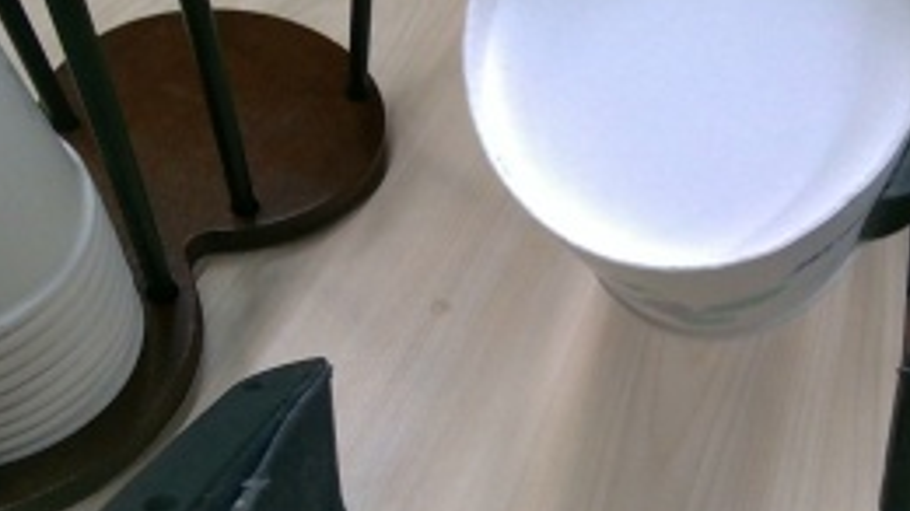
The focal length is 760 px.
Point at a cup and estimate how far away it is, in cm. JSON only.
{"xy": [701, 68], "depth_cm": 8.8}
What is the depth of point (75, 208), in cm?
16.0
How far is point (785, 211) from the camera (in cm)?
8.5
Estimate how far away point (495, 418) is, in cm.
22.0
